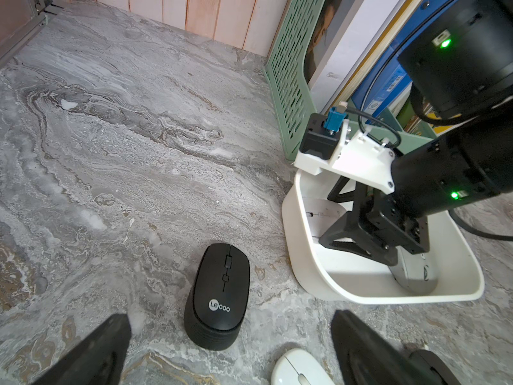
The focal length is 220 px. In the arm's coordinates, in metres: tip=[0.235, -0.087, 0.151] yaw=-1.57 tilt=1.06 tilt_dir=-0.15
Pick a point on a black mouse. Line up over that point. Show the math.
Black mouse: pixel (215, 308)
Where the gripper would land: (196, 332)
Gap right in the picture ~ 0.015 m
Gap up in the picture ~ 0.018 m
Picture right, in the arm's axes = (cos(yaw), sin(yaw)) = (cos(-1.57), sin(-1.57)) = (0.001, -1.000)
Picture up, in the arm's axes = (-sin(yaw), cos(yaw)) = (1.000, 0.001)
Move = gap right * picture right + gap up * picture up = 0.015 * (0.001, -1.000) + 0.018 * (1.000, 0.001) = (0.018, -0.015) m
Goal = tip + move = (0.235, -0.087) + (0.018, -0.015) = (0.253, -0.102) m
Length of the move = sqrt(0.018**2 + (-0.015)**2) = 0.023 m
Lined up before moving (within 0.02 m)? 0.023 >= 0.02, so no
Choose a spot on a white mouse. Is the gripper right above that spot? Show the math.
White mouse: pixel (298, 369)
Where the gripper would land: (196, 332)
Gap right in the picture ~ 0.100 m
Gap up in the picture ~ -0.027 m
Picture right, in the arm's axes = (cos(yaw), sin(yaw)) = (cos(-1.57), sin(-1.57)) = (0.001, -1.000)
Picture up, in the arm's axes = (-sin(yaw), cos(yaw)) = (1.000, 0.001)
Move = gap right * picture right + gap up * picture up = 0.100 * (0.001, -1.000) + (-0.027) * (1.000, 0.001) = (-0.027, -0.100) m
Goal = tip + move = (0.235, -0.087) + (-0.027, -0.100) = (0.208, -0.187) m
Length of the move = sqrt((-0.027)**2 + (-0.100)**2) = 0.104 m
Lined up (within 0.02 m)? 0.104 >= 0.02, so no
